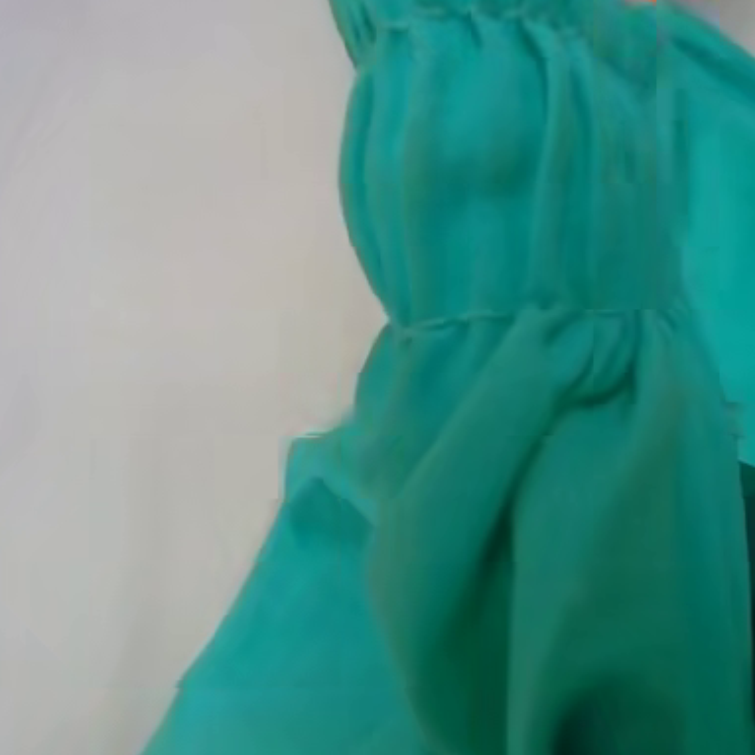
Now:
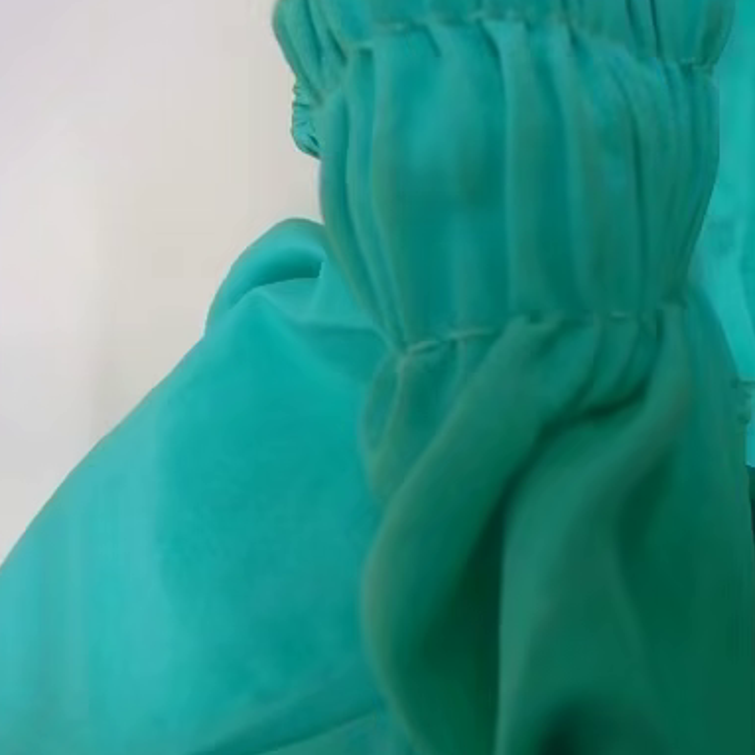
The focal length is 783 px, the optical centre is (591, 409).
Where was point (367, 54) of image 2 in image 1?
moved
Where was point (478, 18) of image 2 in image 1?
moved
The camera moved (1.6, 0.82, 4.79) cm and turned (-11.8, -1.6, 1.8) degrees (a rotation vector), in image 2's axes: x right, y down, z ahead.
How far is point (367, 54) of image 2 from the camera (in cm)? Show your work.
Match in image 1: it moved, so can't triangulate
Depth by eye ~ 6.5 cm
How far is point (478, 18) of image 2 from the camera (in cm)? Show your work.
Match in image 1: it moved, so can't triangulate
Depth by eye ~ 6.4 cm
